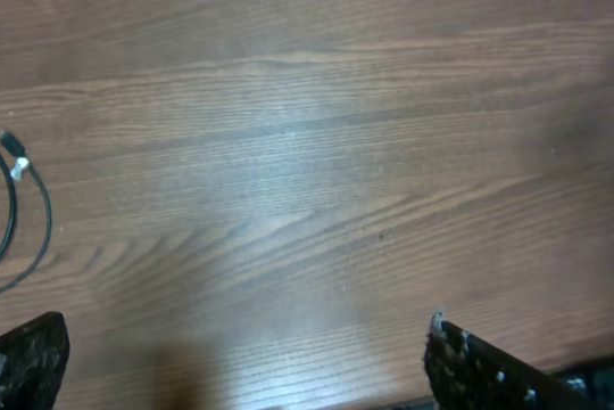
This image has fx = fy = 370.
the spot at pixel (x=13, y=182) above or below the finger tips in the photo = Above
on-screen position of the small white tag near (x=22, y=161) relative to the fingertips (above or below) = Above
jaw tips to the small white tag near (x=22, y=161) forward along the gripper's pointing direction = 254 mm
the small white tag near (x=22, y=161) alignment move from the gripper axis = Left 214 mm, then down 41 mm
